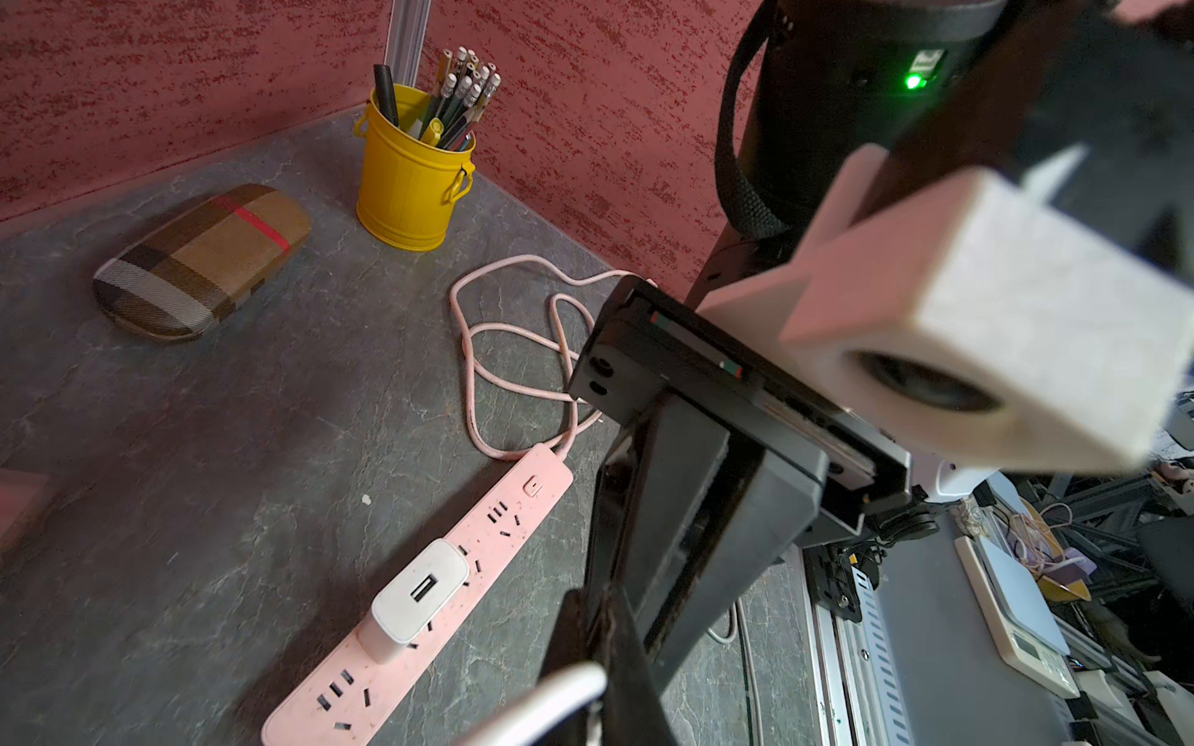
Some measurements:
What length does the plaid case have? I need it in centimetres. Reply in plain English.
The true length of the plaid case, not its pixel size, is 15.5 cm.
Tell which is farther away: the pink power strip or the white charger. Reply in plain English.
Out of the pink power strip and the white charger, the one further from the camera is the pink power strip.
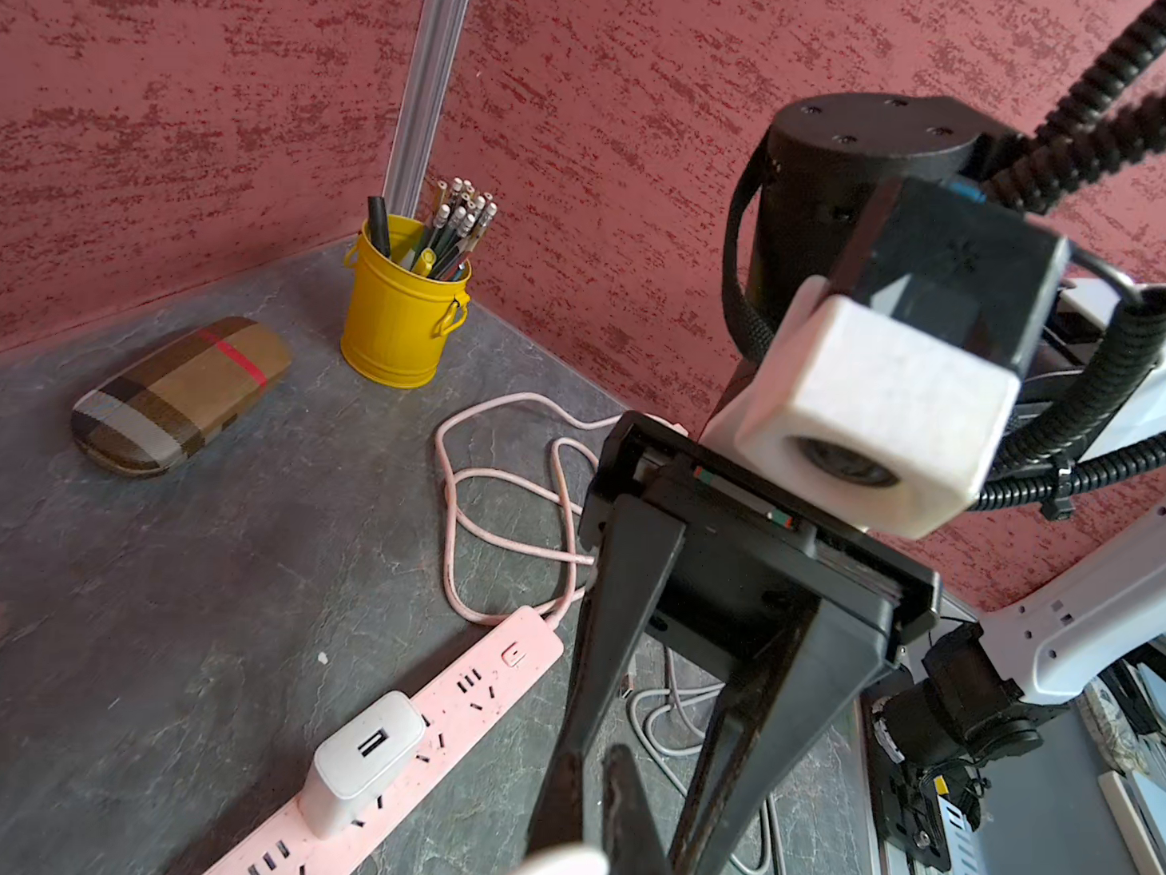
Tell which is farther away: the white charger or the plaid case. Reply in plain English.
Out of the white charger and the plaid case, the one further from the camera is the plaid case.
